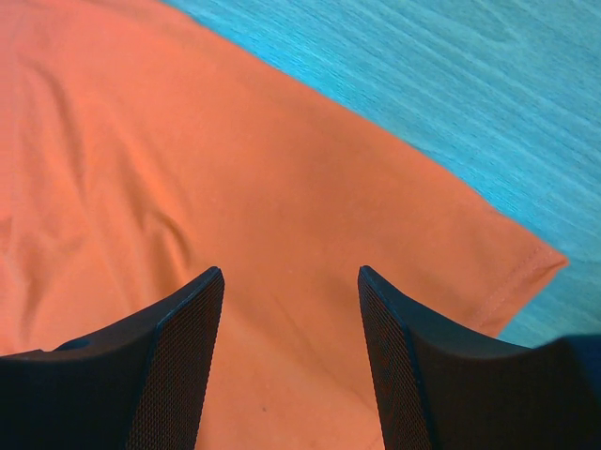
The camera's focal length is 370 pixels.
Prompt: Estimate the true distance between pixel (312, 393) and the fabric at (189, 141).
Options: 191 mm | 128 mm
Response: 191 mm

Prompt: Please tell me the depth of the fabric at (189, 141) as seen from the camera.
Options: 1265 mm | 432 mm | 740 mm | 253 mm
Response: 253 mm

Prompt: What distance is pixel (181, 383) from the camera at?
Options: 158 mm | 249 mm | 100 mm
Response: 100 mm

Prompt: How far into the scene is pixel (360, 71), counting from the camera?
Options: 680 mm | 391 mm | 225 mm
Response: 225 mm

Prompt: the depth at pixel (312, 393)?
Options: 167 mm | 251 mm
Response: 251 mm

